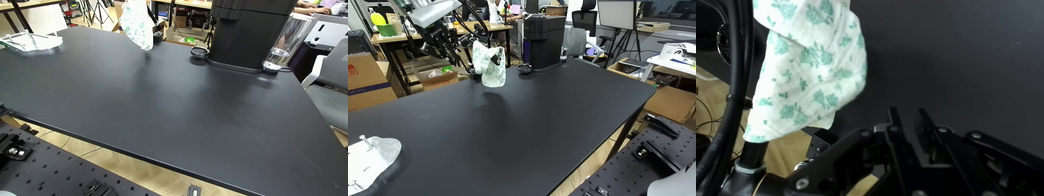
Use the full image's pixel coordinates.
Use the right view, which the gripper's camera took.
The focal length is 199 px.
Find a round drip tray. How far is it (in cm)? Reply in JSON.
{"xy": [725, 49], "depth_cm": 44.8}
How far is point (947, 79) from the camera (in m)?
0.330
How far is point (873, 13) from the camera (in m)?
0.343
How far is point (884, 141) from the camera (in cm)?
12.0
